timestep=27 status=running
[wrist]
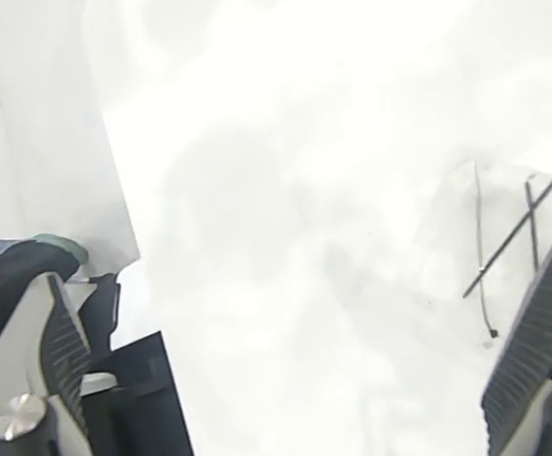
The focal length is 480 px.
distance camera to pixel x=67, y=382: 0.099 meters.
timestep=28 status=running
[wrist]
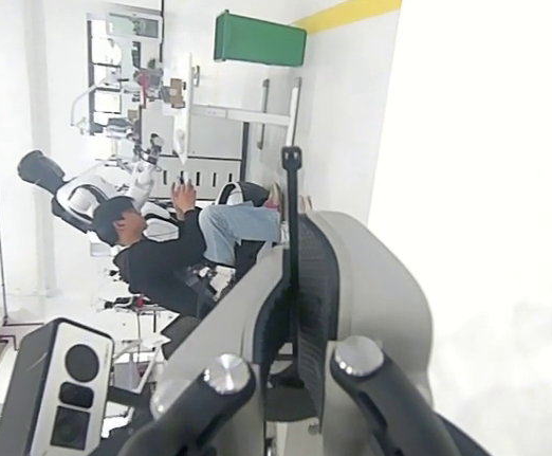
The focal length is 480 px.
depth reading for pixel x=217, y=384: 0.084 meters.
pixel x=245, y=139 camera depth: 3.686 meters.
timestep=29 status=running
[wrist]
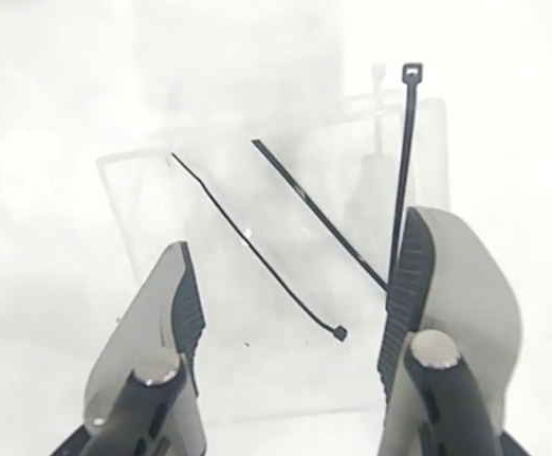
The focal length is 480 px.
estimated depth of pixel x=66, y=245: 0.182 meters.
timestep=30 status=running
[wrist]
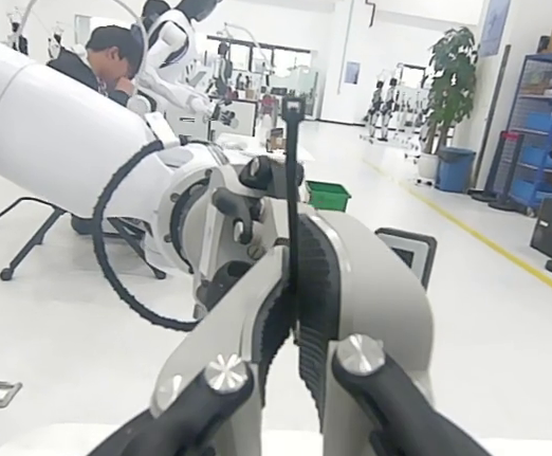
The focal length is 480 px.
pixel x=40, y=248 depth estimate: 2.548 meters.
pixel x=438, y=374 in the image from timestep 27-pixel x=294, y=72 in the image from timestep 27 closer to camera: Pixel x=438, y=374 in the image from timestep 27.
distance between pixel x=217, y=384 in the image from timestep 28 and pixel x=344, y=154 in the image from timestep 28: 2.040 meters.
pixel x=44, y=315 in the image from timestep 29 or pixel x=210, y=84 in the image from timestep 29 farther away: Pixel x=44, y=315 in the image from timestep 29.
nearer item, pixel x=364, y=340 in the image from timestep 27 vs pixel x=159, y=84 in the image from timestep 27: Pixel x=364, y=340 in the image from timestep 27.
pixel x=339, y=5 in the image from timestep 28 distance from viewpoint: 2.181 meters.
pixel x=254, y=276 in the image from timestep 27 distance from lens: 0.330 meters.
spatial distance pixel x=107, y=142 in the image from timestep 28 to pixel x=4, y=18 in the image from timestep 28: 1.851 meters.
